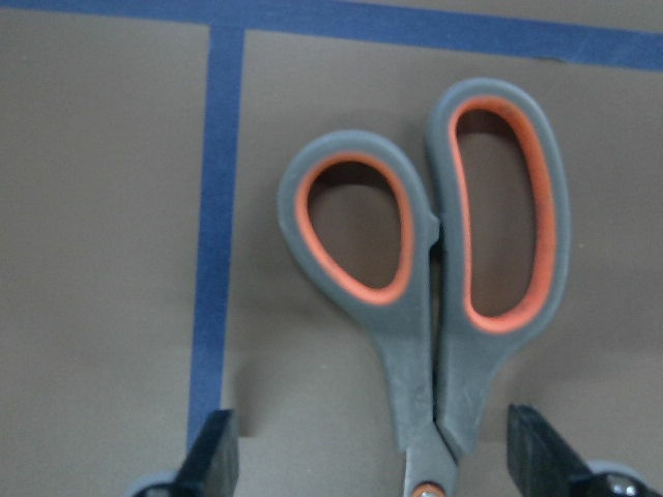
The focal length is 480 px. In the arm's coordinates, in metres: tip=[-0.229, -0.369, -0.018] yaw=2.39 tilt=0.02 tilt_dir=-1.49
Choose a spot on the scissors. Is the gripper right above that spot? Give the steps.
Scissors: at (438, 387)
Spot straight below the gripper: (369, 423)
Gap right in the picture ≈ 0.020 m
Gap up in the picture ≈ 0.018 m
Picture right, in the arm's axes = (cos(yaw), sin(yaw)) = (cos(2.39), sin(2.39)) = (-0.731, 0.683)
Picture up, in the arm's axes = (-sin(yaw), cos(yaw)) = (-0.683, -0.731)
Move = gap right * picture right + gap up * picture up = 0.020 * (-0.731, 0.683) + 0.018 * (-0.683, -0.731) = (-0.027, 0.001) m
Target = tip + move = (-0.229, -0.369) + (-0.027, 0.001) = (-0.256, -0.368) m
Length of the move = sqrt((-0.027)^2 + 0.001^2) = 0.027 m
Lined up (within 0.02 m)? 0.027 >= 0.02, so no
